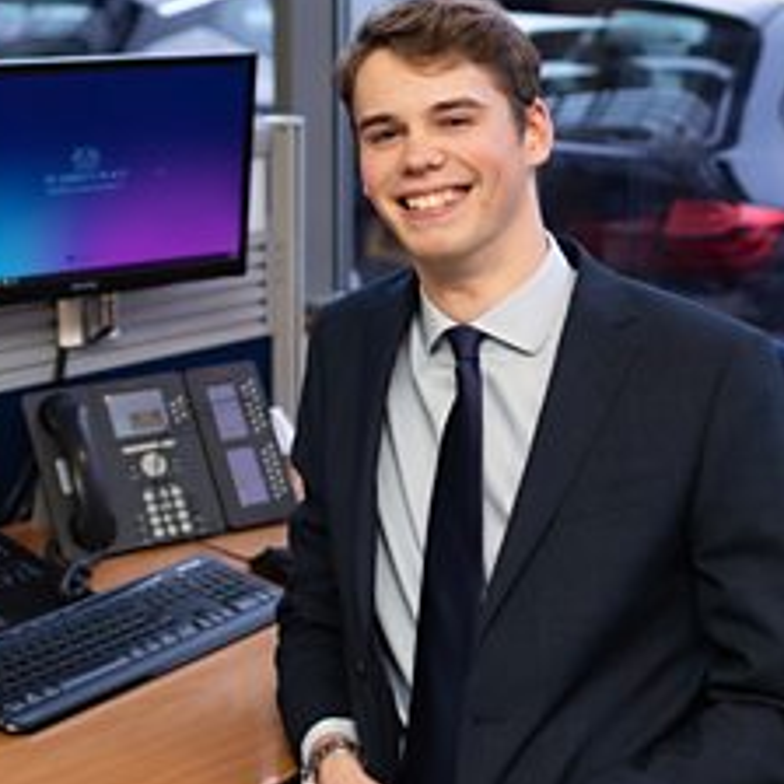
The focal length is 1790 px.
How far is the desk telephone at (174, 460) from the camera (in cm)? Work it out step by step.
Edges: (39, 494), (285, 450)
Real size across the line of sight: about 32.3 cm
Size in pixels = sqrt((285 - 39)^2 + (494 - 450)^2) = 250 px
Distance from the camera = focal length * real size / size in pixels = 1790 * 32.3 / 250 = 231.3 cm
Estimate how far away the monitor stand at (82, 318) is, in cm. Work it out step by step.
Edges: (55, 322), (117, 322)
Real size across the line of sight: about 8.3 cm
Size in pixels = 117 - 55 = 62 px
Distance from the camera = focal length * real size / size in pixels = 1790 * 8.3 / 62 = 239.6 cm
